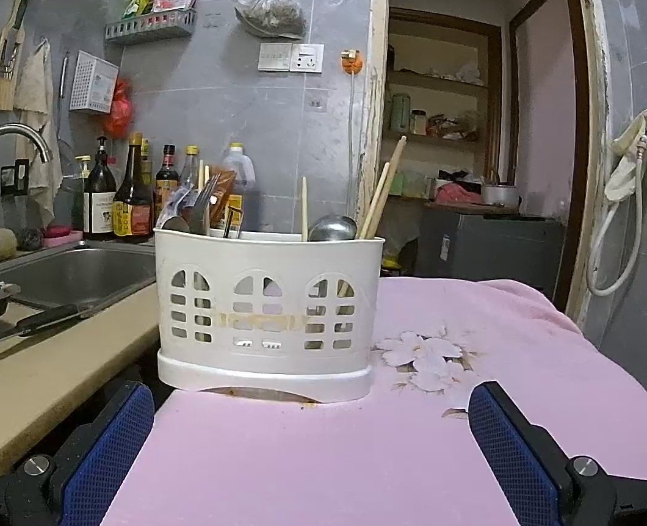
In camera coordinates, the white perforated utensil caddy @ x=269, y=306 has a depth of 27.2 cm.
The distance from the camera to the beige counter @ x=0, y=392 is 20.3 cm.
As far as I can tell, the pink cloth @ x=306, y=477 is 19.9 cm from the camera.
Between the sink @ x=80, y=276 and the fork @ x=203, y=208, the one lying at greater depth is the sink.
Comparing how far the metal ladle @ x=333, y=228 and the open doorway @ x=477, y=111 are from the camera, the nearer is the metal ladle.
The pink cloth @ x=306, y=477 and the metal ladle @ x=333, y=228 are 20.8 cm apart.
